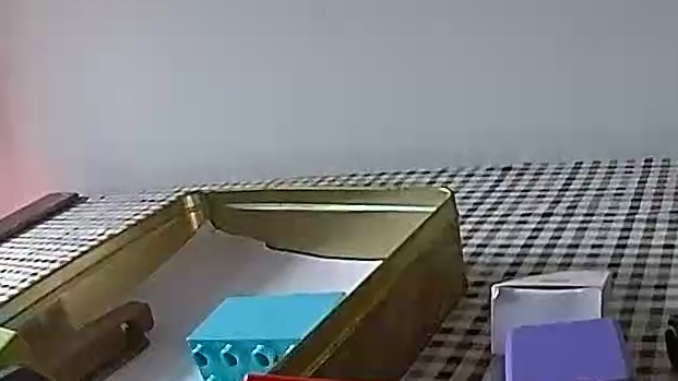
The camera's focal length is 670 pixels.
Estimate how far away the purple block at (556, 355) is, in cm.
21.0
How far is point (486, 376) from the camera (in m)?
0.274
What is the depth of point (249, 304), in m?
0.294
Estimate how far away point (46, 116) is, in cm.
73.0
